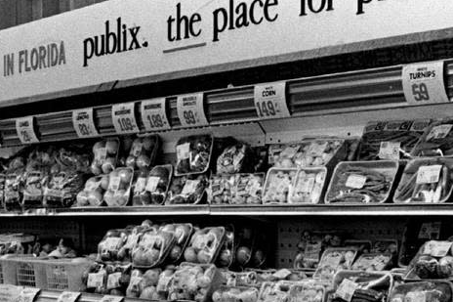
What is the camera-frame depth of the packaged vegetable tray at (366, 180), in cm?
332.2
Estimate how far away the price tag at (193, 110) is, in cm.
391.2
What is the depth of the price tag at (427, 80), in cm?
311.5
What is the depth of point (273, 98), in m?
3.582
